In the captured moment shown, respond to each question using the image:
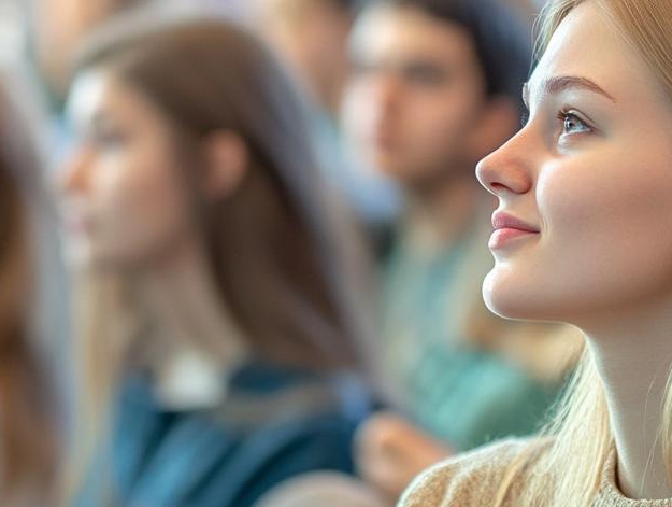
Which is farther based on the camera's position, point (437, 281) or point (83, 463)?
point (437, 281)

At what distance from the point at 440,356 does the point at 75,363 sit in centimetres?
51

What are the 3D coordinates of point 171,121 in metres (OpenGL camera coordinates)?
(-0.19, 0.15, -2.05)

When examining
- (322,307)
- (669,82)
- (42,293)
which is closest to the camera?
(669,82)

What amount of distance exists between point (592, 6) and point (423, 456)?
0.61 m

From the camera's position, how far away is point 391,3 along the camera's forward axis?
8.55 feet

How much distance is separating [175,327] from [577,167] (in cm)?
103

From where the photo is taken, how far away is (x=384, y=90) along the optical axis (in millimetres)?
2544

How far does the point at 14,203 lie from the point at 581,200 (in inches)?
59.6

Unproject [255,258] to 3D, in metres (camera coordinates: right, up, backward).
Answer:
(-0.09, -0.01, -2.01)

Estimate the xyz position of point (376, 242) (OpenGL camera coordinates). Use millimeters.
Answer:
(69, 18, -2944)

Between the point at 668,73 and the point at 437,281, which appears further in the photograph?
the point at 437,281

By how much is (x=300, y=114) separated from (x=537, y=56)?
0.82 m

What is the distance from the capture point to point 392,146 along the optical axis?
2531 mm

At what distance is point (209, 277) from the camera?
202 cm

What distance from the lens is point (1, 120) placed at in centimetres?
250

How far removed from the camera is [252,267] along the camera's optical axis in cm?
201

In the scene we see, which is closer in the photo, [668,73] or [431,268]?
[668,73]

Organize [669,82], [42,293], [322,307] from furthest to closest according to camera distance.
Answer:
1. [42,293]
2. [322,307]
3. [669,82]

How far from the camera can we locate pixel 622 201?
107 cm

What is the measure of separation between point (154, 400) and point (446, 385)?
1.54 feet

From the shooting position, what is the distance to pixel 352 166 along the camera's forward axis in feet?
10.6

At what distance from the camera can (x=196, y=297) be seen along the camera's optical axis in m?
2.02
